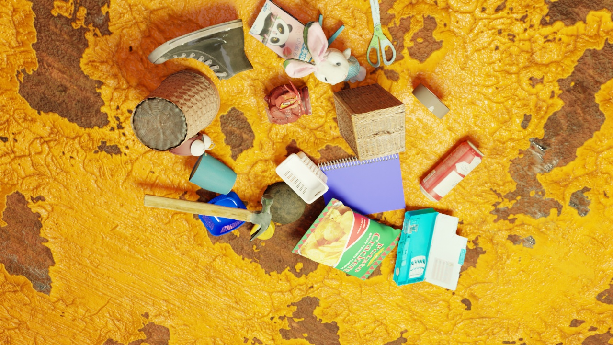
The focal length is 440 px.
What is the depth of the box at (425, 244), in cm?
120.2
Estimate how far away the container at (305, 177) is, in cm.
112.5
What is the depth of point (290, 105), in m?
0.99
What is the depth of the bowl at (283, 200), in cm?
117.4
